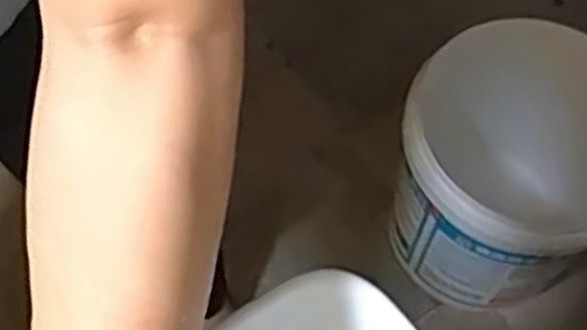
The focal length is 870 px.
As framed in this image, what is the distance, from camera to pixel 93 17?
12.47 inches

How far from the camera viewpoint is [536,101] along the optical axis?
127.4 centimetres

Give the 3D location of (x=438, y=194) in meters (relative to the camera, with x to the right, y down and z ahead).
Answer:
(0.180, 0.036, 1.078)

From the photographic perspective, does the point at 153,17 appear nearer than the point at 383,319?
Yes

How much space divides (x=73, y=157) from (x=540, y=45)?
101.6 centimetres

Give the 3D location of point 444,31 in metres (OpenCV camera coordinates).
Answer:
(0.264, -0.233, 1.514)

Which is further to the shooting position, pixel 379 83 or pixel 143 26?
pixel 379 83

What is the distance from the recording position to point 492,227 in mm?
1056

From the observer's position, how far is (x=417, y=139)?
108.1 centimetres

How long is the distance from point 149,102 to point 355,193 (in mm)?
1138

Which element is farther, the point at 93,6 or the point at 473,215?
the point at 473,215

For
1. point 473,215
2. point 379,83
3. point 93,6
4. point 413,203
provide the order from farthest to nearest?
point 379,83 > point 413,203 > point 473,215 > point 93,6

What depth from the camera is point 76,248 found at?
0.326 m

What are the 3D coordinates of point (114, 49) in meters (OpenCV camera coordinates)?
(-0.067, -0.043, 0.326)

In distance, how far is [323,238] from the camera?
4.707ft

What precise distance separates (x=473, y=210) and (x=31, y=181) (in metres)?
0.772

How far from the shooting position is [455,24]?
1537 mm

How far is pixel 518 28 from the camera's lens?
125.1 centimetres

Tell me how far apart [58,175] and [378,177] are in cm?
113.7

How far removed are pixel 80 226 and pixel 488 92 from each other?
1.190 m

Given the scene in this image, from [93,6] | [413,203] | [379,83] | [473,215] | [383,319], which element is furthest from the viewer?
[379,83]

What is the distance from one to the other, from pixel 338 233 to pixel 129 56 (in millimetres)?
1128

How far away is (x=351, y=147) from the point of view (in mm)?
1474
